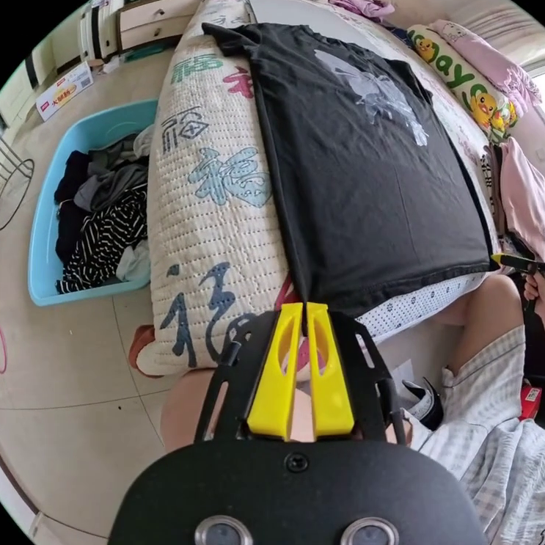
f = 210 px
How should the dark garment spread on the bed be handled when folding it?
Grasp it gently by its edges and smooth out any wrinkles before making each fold.
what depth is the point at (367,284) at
approximately 240 millimetres
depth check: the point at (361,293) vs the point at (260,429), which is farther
the point at (361,293)
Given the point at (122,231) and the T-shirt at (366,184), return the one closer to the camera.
the T-shirt at (366,184)
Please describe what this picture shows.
A gripper with yellow fingers is positioned at the edge of a dark garment spread on a bed, with a blue tub of clothes on the tiled floor to the left.
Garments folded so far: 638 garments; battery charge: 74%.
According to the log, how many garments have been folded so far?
The log states that 638 garments have been folded so far.
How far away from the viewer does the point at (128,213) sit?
approximately 517 millimetres
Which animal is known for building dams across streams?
The beaver.
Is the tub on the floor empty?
No, it is not.
